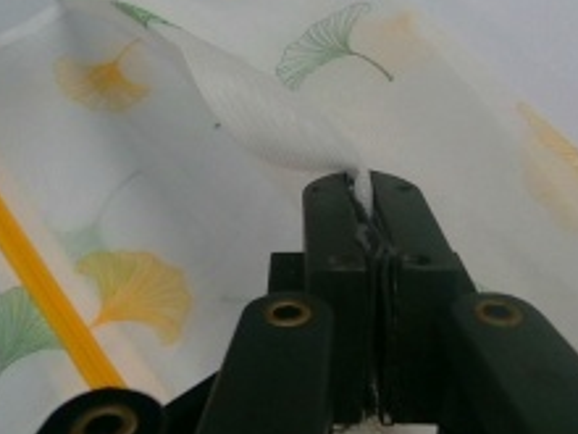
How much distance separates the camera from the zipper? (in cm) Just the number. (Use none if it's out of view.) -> 24.7
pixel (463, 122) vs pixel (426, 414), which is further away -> pixel (463, 122)
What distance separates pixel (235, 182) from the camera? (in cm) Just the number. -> 24.7
